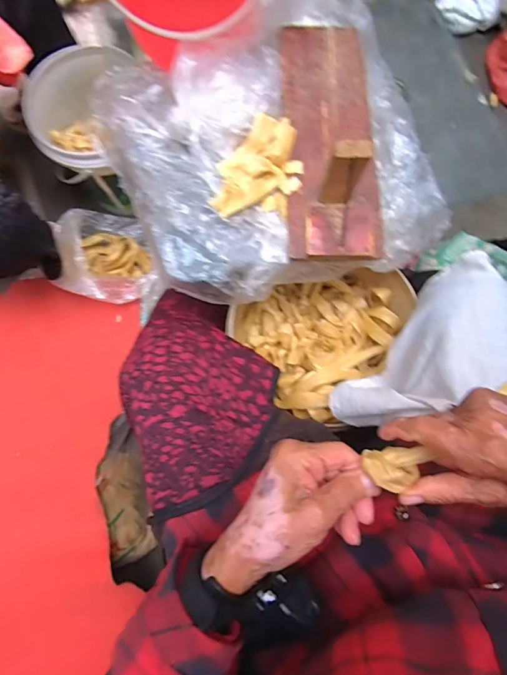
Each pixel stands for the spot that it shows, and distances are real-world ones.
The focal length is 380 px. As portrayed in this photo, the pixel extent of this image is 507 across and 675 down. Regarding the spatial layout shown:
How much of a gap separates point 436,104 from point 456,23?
18.9 cm

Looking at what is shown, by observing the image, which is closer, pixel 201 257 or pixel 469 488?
pixel 469 488

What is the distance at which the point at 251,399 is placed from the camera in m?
0.457

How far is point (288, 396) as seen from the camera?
0.614 meters

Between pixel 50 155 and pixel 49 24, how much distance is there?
0.973 ft

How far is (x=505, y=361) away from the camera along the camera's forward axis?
43.6 cm

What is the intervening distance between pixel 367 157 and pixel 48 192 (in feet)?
3.029

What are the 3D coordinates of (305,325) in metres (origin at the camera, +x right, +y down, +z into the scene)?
(0.088, -0.021, 0.650)

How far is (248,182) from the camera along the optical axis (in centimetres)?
47.3

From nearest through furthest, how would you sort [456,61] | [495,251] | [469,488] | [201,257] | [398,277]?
[469,488] → [201,257] → [398,277] → [495,251] → [456,61]

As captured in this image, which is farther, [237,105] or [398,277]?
[398,277]

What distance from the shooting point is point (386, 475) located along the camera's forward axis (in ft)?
0.845

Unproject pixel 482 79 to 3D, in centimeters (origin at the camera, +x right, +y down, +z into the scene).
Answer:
(61.9, -69.6, 103.3)

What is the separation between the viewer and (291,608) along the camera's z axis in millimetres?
268

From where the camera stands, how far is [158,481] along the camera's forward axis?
412 mm

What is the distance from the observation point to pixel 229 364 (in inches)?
18.17

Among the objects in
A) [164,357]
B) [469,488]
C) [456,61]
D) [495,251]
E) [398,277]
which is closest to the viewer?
[469,488]

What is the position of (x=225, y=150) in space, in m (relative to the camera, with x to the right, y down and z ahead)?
(-0.037, -0.243, 0.496)

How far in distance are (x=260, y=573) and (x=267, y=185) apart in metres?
0.418

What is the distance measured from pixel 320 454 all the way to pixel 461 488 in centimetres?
9.5

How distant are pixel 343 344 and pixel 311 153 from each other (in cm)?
29.6

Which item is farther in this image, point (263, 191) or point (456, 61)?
point (456, 61)

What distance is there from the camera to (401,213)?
1.573 ft
